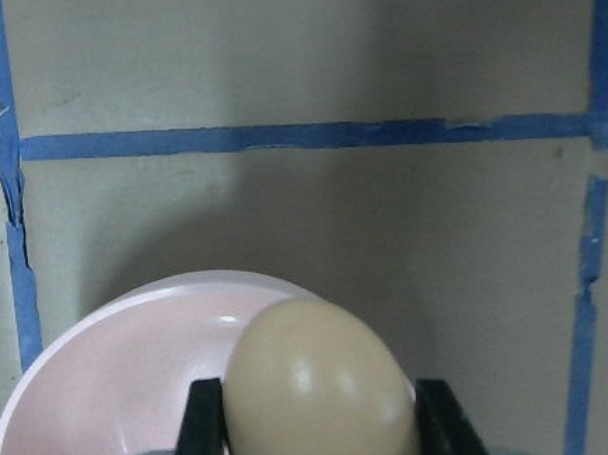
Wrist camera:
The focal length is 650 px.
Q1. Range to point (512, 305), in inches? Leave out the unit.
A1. 11.2

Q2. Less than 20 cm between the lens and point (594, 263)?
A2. Nope

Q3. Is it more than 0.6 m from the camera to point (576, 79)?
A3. Nope

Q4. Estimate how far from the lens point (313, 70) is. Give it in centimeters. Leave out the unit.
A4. 25.3

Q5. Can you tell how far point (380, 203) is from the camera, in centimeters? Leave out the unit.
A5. 27.0

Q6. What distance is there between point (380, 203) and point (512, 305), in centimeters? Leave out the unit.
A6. 7.3

